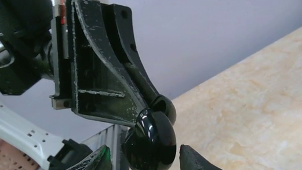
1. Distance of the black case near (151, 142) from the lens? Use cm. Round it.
approx. 13 centimeters
